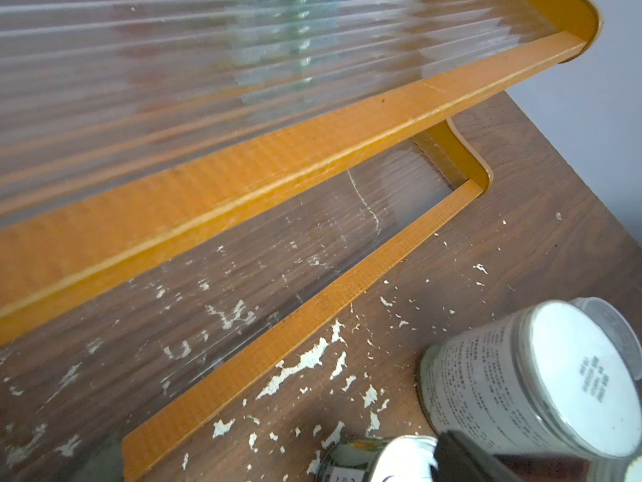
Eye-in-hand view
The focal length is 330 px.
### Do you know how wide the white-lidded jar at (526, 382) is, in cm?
about 8.5 centimeters

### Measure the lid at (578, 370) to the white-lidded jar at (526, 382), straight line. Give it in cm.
about 3.4 centimeters

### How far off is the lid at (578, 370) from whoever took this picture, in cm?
about 19.2 centimeters

